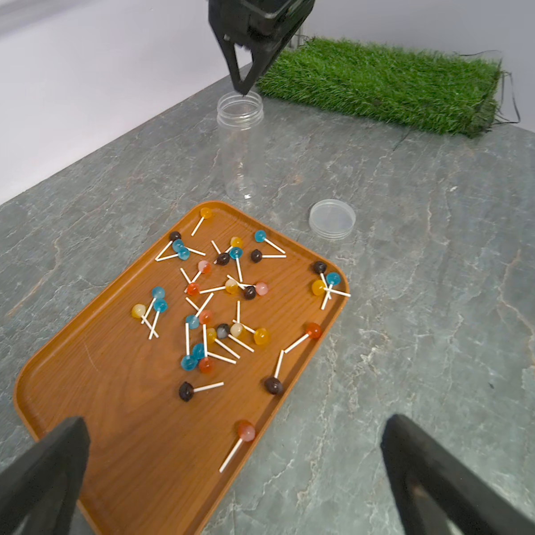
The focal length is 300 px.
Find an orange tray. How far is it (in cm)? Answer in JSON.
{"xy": [121, 393], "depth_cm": 28.8}
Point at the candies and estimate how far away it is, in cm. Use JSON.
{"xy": [207, 317], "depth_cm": 31.4}
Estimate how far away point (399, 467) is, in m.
0.084
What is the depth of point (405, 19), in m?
0.546
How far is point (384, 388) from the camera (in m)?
0.273
